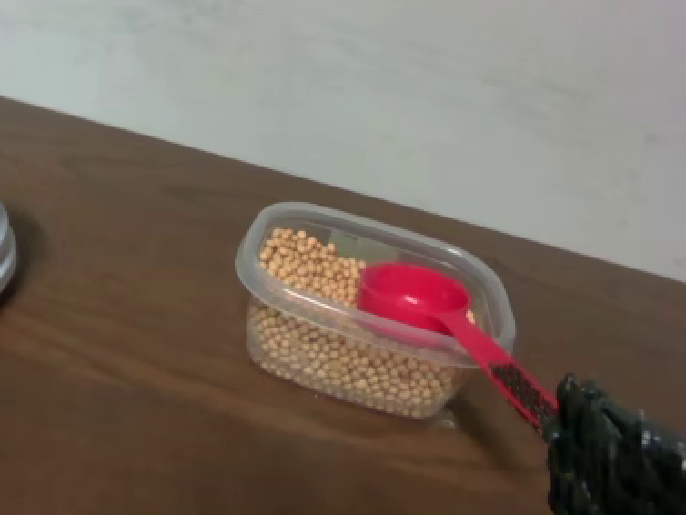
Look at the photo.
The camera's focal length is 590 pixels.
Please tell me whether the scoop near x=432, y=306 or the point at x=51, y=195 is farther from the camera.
The point at x=51, y=195, by depth.
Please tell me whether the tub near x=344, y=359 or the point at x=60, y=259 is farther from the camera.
The point at x=60, y=259, by depth.
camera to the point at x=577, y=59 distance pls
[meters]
Close to 0.562 meters.
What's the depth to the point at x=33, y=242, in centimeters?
That's 38.8 centimeters.
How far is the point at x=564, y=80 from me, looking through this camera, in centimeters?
It's roughly 57.2 centimeters from the lens.
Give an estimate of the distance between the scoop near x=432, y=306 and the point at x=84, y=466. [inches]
approx 8.1 inches
